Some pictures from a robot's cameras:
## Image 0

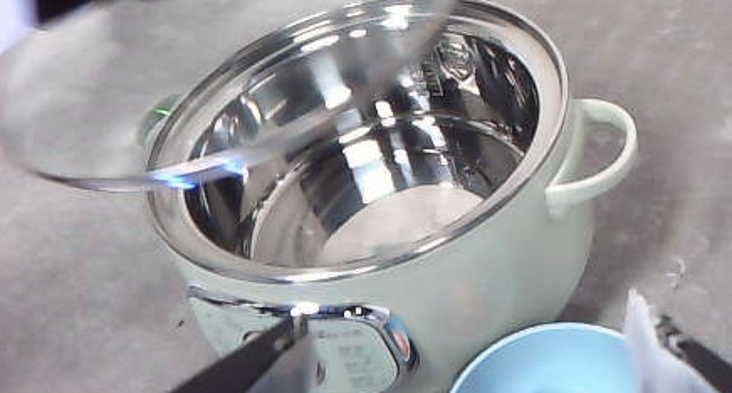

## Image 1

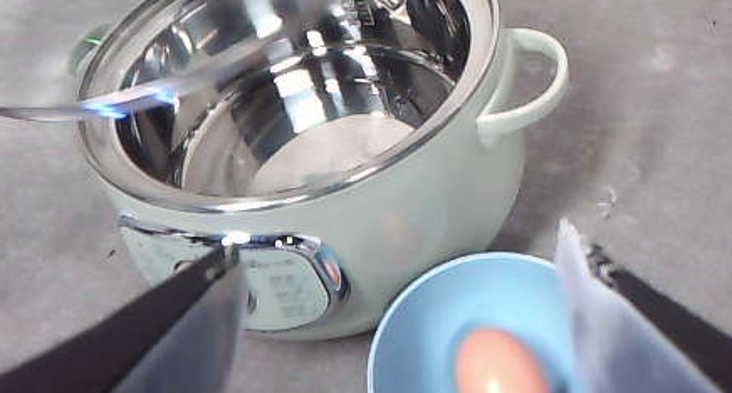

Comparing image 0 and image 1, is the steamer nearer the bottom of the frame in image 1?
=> No.
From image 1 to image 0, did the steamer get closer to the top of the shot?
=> No.
